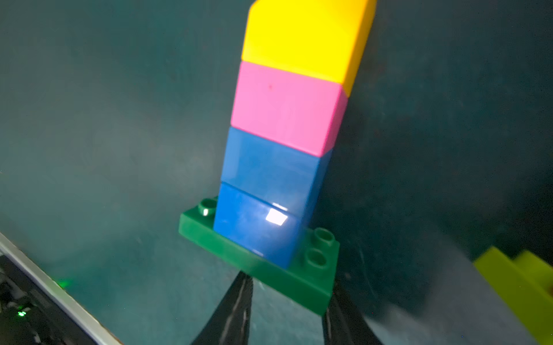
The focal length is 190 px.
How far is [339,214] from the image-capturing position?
90 mm

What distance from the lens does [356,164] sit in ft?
0.277

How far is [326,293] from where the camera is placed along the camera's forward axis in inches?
2.44

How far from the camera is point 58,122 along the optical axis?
0.521 ft

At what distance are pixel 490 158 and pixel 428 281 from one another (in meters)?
0.051

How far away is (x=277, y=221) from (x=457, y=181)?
0.069 meters

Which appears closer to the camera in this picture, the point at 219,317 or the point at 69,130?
the point at 219,317

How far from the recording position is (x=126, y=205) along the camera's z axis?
0.145 meters

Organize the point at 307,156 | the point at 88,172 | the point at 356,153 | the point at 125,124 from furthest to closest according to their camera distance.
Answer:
the point at 88,172
the point at 125,124
the point at 356,153
the point at 307,156

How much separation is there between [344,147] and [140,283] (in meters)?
0.184

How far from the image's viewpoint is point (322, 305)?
0.063 metres

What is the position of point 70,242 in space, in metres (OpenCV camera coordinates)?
(-0.199, 0.064, 0.184)

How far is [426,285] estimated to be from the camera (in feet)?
0.271

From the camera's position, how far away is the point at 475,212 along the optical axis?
73mm

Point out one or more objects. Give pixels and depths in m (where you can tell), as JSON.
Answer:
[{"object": "lime brick", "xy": [521, 286]}, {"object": "blue-blue-pink-yellow tower", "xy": [287, 110], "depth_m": 0.058}]

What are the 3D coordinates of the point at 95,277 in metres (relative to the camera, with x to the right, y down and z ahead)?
(-0.171, 0.093, 0.179)

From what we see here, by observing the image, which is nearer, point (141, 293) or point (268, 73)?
point (268, 73)

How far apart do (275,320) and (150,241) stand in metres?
0.102
